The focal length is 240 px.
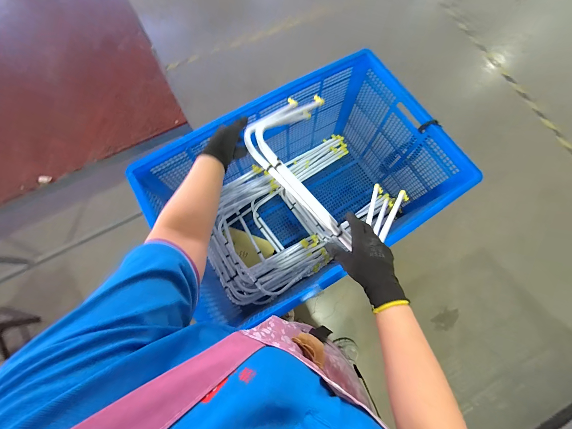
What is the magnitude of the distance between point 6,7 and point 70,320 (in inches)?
57.97

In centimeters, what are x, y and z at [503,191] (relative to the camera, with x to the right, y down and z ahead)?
(168.7, -17.8, 188.6)

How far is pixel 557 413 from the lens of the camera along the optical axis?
1.283 m

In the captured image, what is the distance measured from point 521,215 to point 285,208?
1803mm

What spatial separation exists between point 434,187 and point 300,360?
41.50 inches

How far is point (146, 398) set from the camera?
0.167 m

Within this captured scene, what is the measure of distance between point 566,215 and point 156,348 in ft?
8.055

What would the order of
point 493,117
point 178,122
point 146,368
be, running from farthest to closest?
point 493,117 → point 178,122 → point 146,368

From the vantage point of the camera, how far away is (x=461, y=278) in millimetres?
1430

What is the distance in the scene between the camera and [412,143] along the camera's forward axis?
1037 mm

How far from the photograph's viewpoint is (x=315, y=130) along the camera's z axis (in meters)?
1.337

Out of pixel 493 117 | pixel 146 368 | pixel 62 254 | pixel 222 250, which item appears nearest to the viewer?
pixel 146 368

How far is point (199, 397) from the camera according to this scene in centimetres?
18.0

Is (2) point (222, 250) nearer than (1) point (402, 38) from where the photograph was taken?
Yes

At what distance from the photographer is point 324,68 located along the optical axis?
0.969m

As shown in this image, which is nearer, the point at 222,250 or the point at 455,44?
the point at 222,250

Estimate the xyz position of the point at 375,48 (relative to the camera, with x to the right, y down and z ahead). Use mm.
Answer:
(835, -1554, 2282)

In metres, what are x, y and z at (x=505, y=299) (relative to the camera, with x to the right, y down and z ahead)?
(1.252, 0.485, 1.387)

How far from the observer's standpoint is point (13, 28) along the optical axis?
3.070 feet

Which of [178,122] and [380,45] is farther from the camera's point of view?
[380,45]

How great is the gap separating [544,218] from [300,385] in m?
2.363

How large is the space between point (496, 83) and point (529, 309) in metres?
1.603

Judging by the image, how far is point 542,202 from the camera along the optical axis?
173.3cm
